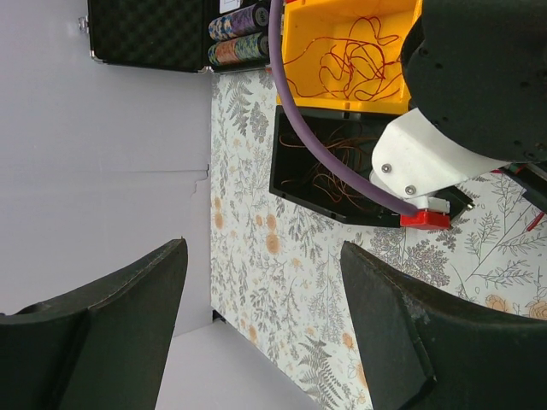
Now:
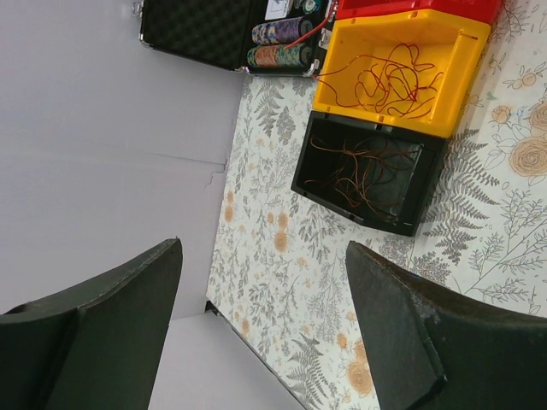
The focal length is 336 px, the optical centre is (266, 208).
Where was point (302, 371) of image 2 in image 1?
[313, 375]
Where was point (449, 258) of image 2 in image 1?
[444, 244]
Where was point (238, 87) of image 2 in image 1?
[206, 88]
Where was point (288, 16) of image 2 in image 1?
[242, 6]
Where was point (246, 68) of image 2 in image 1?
[210, 68]
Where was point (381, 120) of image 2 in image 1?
[348, 107]
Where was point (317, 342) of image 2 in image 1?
[324, 344]
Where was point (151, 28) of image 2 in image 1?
[102, 43]
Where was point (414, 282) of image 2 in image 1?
on the gripper
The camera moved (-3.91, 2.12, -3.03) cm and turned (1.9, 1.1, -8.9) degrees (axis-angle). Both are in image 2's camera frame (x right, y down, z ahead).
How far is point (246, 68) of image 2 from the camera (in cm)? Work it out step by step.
Match in image 1: (210, 68)
Lens distortion: small
Without the rotation = (210, 68) rotated by (-1.9, -1.1, 8.9) degrees = (225, 73)
Disparity in x = 225 - 246 = -21 px
Pixels from centre = 225 - 266 = -41 px
Depth = (focal length * move right - pixels from centre * move ahead) / disparity = (336 * (-3.91) - (-41) * (-3.03)) / (-21) = (-1313.76 - 124.23) / (-21) = -1437.99 / (-21) = 68.5 cm
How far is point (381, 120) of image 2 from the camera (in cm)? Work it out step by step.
Match in image 1: (348, 107)
Lens distortion: small
Without the rotation = (348, 107) rotated by (-1.9, -1.1, 8.9) degrees = (354, 133)
Disparity in x = 354 - 381 = -27 px
Pixels from centre = 354 - 266 = 88 px
Depth = (focal length * move right - pixels from centre * move ahead) / disparity = (336 * (-3.91) - 88 * (-3.03)) / (-27) = (-1313.76 - (-266.64)) / (-27) = -1047.12 / (-27) = 38.8 cm
